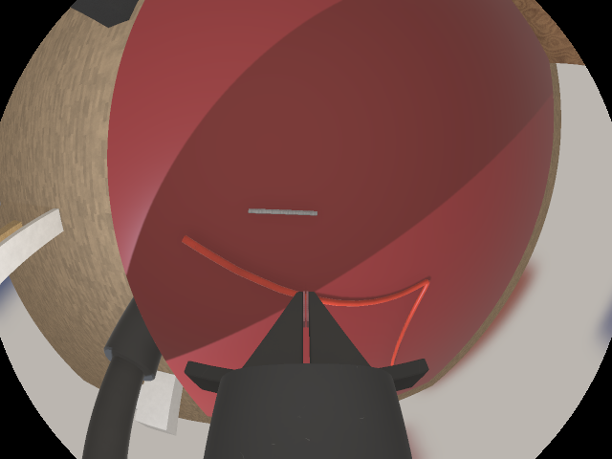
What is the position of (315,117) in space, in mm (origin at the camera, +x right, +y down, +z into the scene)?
(6, -71, 114)

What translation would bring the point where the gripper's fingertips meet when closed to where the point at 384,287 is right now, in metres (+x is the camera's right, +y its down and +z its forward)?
(0.079, 0.024, 0.084)

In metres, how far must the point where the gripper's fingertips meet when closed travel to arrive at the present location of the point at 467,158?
0.193

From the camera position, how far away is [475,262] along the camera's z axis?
0.212 m

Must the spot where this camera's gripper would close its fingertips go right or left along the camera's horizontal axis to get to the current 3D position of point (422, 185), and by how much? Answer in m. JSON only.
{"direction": "right", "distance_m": 0.097}

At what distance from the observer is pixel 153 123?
93 mm

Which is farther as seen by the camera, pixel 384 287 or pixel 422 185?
pixel 384 287

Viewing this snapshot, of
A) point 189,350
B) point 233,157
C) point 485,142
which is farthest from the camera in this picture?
point 189,350

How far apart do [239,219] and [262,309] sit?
0.087m

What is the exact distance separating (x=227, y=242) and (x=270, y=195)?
46 millimetres

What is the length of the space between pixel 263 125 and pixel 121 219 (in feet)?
0.431

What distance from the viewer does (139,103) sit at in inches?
3.30

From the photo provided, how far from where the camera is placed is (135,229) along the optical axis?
0.386 feet

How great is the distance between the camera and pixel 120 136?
0.089 meters

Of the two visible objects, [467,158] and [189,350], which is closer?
[467,158]

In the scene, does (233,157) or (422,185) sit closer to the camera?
(233,157)

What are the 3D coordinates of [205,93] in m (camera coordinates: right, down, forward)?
(-0.062, -0.084, 0.094)

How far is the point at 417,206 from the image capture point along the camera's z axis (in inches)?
6.06

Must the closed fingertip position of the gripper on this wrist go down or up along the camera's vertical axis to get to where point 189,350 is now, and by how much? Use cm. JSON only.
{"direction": "down", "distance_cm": 10.9}

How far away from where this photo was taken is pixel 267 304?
16.7 centimetres

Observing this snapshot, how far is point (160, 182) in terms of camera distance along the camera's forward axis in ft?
0.361

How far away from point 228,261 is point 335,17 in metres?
0.195

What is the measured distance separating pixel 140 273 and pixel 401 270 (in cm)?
24.4

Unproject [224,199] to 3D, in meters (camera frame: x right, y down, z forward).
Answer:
(-0.054, -0.020, 0.125)

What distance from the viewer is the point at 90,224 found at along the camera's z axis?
2.342ft

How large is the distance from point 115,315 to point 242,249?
183.2 cm

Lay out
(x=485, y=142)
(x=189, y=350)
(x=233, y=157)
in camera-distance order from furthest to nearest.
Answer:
1. (x=189, y=350)
2. (x=485, y=142)
3. (x=233, y=157)
